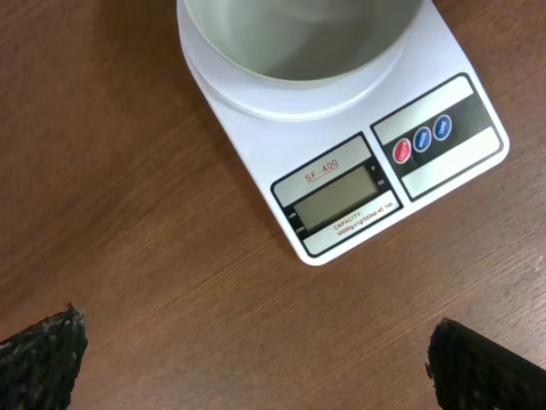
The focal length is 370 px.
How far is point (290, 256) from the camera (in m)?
0.255
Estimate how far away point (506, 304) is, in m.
0.245
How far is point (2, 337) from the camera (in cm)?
26.8
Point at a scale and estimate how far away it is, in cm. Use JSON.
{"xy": [357, 147], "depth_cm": 23.2}
